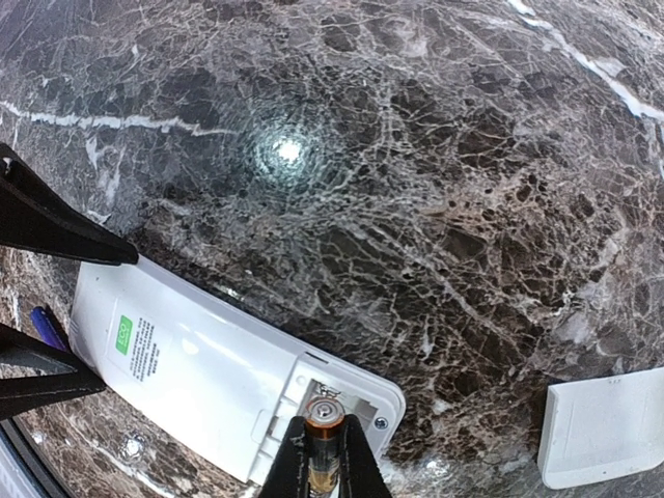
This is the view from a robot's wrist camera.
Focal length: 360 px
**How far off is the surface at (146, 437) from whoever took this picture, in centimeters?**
13.5 cm

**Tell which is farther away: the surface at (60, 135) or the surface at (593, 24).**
the surface at (60, 135)

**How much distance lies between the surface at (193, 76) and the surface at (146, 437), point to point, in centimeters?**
16.3 cm

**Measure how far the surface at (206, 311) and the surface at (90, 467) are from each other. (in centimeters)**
14.8 cm

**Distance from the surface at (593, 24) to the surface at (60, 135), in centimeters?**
26.5 cm

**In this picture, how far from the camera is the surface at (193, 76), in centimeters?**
13.3 cm

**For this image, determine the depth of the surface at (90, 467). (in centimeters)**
14.8 cm

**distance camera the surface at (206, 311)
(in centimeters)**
10.9 cm

